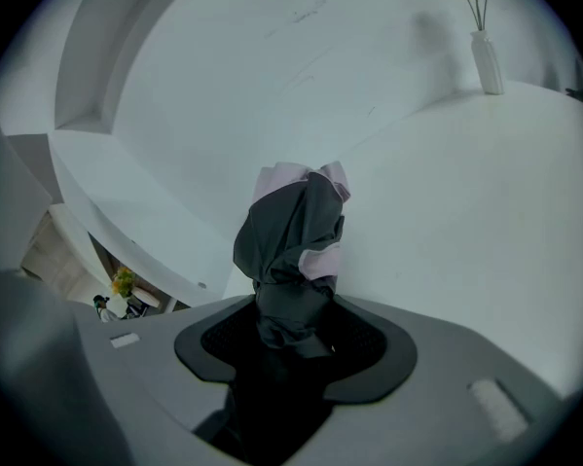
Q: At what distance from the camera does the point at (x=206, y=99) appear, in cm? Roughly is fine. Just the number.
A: 22
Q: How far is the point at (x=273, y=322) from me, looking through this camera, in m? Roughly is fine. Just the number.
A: 0.09
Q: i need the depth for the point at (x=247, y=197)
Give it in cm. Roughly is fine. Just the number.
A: 39
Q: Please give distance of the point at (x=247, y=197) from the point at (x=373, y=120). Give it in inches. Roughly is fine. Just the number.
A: 14
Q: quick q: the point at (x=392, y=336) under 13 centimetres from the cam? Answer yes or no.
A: Yes.
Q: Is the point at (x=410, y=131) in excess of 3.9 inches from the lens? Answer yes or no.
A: Yes.
